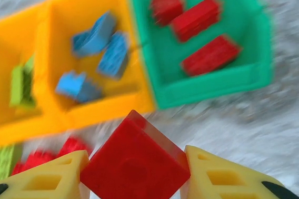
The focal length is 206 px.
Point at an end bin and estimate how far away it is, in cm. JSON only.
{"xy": [20, 133], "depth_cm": 26.9}
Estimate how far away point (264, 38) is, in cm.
18.7
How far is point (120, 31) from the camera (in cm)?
31.8
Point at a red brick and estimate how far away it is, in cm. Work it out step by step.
Pixel: (133, 158)
Edges: (104, 144), (168, 198)
Apparent size = √((168 - 104)² + (198 - 144)²) = 84 px
Real size ≈ 3.2 cm
Distance from the camera = focal length · real size / apparent size = 206 · 3.2 / 84 = 7.8 cm
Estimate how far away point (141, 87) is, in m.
0.221
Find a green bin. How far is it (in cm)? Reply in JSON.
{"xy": [201, 90], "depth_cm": 21.9}
